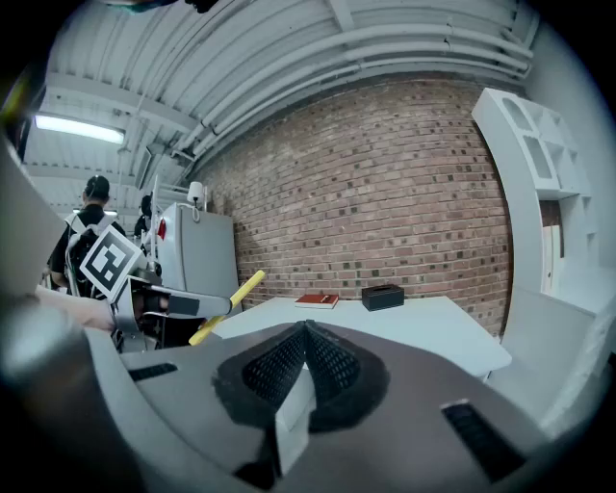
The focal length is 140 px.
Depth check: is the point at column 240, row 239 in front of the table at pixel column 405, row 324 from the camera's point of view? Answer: no
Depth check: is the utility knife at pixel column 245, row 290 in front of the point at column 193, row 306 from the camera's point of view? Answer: no
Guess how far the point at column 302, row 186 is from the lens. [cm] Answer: 102.5 centimetres
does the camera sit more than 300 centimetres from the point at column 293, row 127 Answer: no
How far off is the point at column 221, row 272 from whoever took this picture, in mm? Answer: 1091 millimetres
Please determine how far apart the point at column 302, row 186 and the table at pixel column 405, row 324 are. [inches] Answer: 40.6 inches
